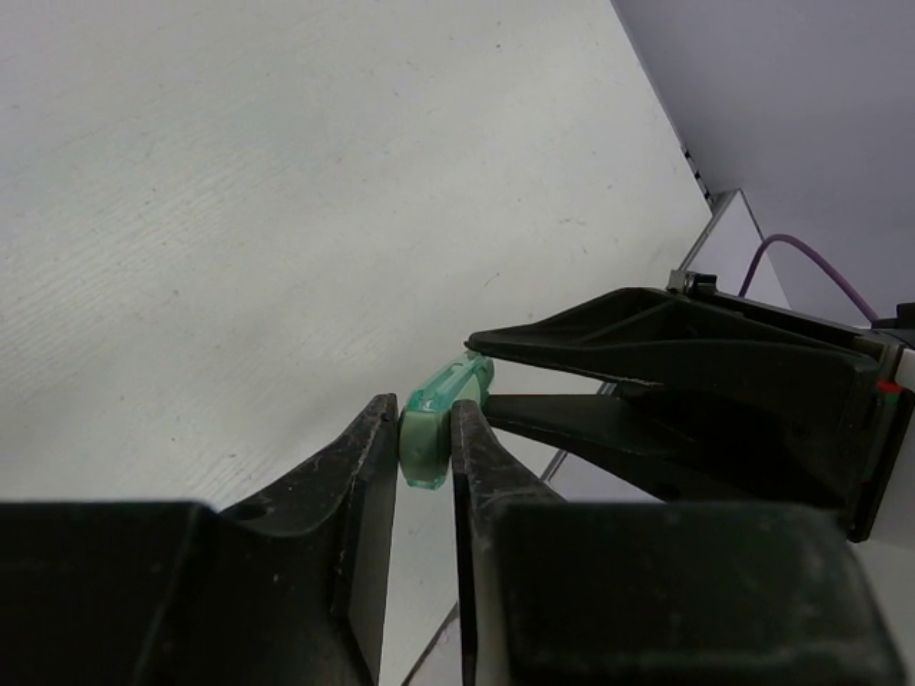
(1) to reach the pale green marker do the jaws go right? (Y/N)
Solution: Y
(2) How much farther forward along the gripper's axis is the pale green marker than the fingertips? Give it in centimeters. Number only.
Solution: 2.6
